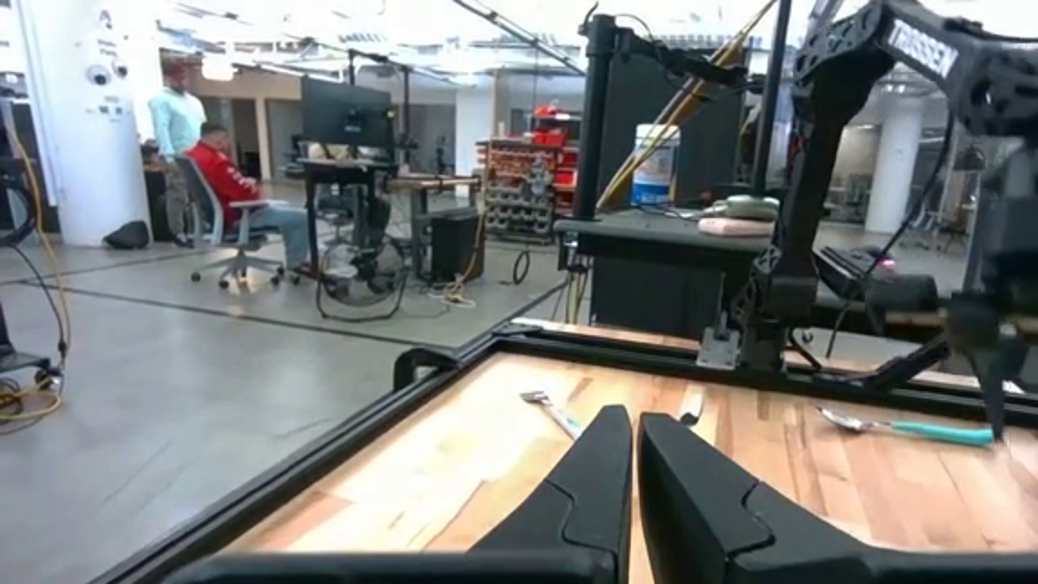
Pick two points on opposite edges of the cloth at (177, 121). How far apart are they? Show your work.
Physical span ~ 32.8 cm
Edges: (153, 127), (204, 116)
Span in the image = sqrt((204 - 153)**2 + (127 - 116)**2) = 52 px
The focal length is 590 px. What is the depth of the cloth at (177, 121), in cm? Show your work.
Depth = focal length * physical span / span in the image = 590 * 32.8 / 52 = 372.2 cm
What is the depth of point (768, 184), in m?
1.34
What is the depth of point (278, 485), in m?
0.46
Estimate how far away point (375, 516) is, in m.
0.45
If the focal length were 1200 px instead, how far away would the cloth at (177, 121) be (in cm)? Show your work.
Depth = focal length * physical span / span in the image = 1200 * 32.8 / 52 = 756.9 cm
